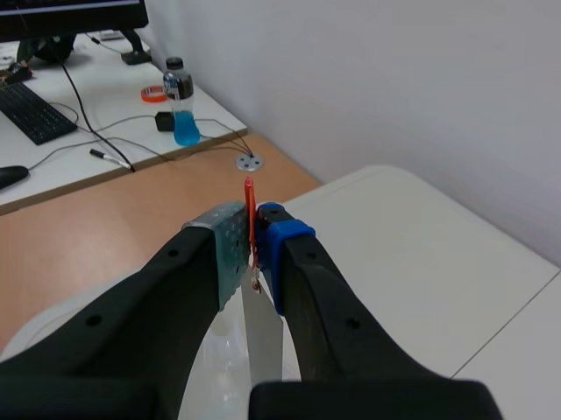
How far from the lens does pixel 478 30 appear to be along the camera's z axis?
44.1 centimetres

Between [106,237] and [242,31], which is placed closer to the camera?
[106,237]

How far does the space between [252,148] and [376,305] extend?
683 mm

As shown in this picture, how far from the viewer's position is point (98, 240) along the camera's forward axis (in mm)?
696

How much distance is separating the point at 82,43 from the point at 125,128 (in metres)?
0.805

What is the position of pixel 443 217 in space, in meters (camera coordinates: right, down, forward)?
(0.215, 0.013, 0.467)

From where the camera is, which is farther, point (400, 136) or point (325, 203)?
point (400, 136)

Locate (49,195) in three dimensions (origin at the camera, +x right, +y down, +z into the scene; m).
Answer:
(-0.551, -0.030, 0.791)

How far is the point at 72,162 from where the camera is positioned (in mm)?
863

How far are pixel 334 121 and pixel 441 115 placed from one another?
247 mm

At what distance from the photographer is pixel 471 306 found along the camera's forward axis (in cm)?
36.8

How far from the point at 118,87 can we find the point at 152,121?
0.930ft

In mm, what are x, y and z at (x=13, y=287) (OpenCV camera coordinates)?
(-490, 143, 610)

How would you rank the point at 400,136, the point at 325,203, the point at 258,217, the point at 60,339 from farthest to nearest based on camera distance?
the point at 400,136 → the point at 325,203 → the point at 258,217 → the point at 60,339

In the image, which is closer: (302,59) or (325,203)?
(325,203)

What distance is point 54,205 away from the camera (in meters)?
0.764

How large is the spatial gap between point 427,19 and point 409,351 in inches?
17.61

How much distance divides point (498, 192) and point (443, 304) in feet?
0.785

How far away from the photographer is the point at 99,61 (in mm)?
1338

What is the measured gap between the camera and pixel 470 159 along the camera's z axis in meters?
0.523

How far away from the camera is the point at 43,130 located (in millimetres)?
946

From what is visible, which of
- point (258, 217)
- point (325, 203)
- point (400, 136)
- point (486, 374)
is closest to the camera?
point (258, 217)

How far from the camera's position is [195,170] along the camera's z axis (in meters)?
0.880
